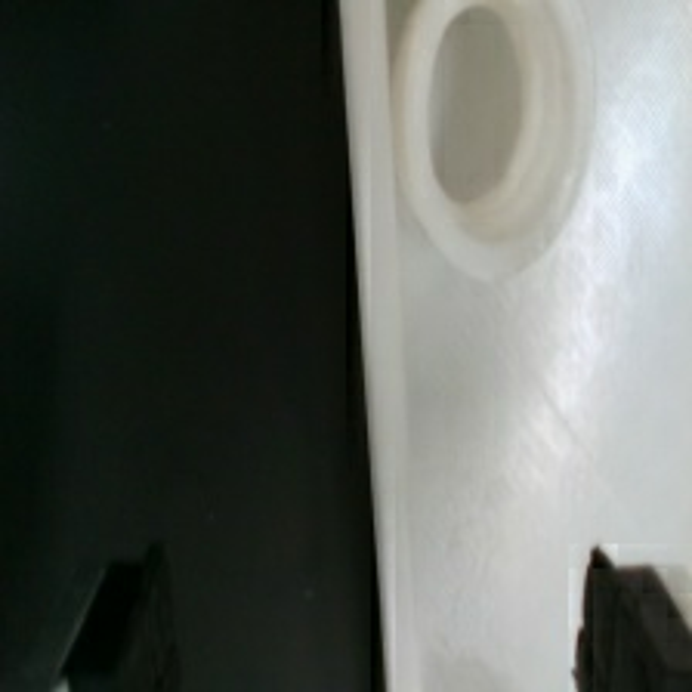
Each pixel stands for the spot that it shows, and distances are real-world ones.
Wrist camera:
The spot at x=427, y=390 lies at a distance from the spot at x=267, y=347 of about 4cm.
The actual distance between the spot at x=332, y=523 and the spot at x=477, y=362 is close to 4cm.
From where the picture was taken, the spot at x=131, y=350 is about 12cm away.
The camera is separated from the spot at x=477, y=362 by 12cm.
